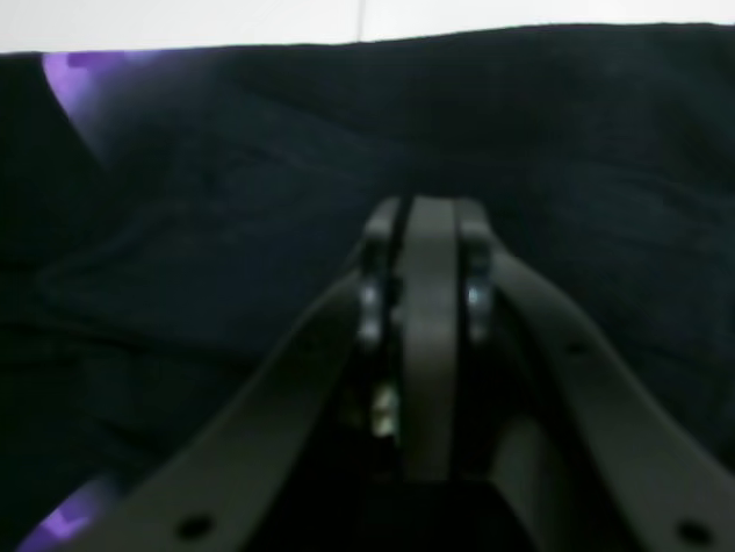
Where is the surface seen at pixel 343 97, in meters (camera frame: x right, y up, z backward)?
(-0.007, 0.055, -0.201)

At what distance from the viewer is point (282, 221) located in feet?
0.653

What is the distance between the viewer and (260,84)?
0.669ft

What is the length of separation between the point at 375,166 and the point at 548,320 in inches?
4.75

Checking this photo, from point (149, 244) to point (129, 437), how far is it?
0.193 ft

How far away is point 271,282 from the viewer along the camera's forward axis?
19.7cm

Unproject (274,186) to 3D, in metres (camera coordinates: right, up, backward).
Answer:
(-0.027, 0.027, -0.200)

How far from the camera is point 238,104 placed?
20.3cm

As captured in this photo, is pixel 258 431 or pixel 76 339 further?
pixel 76 339

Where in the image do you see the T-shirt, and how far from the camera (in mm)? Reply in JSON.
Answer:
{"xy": [649, 141], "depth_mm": 184}

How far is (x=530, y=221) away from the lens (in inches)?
7.46

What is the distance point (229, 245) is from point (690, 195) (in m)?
0.140

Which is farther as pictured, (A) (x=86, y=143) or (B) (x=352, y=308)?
(A) (x=86, y=143)

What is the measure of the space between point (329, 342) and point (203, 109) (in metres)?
0.137

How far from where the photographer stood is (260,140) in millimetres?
201

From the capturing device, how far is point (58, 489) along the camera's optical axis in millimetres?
203

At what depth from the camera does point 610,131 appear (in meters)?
0.187
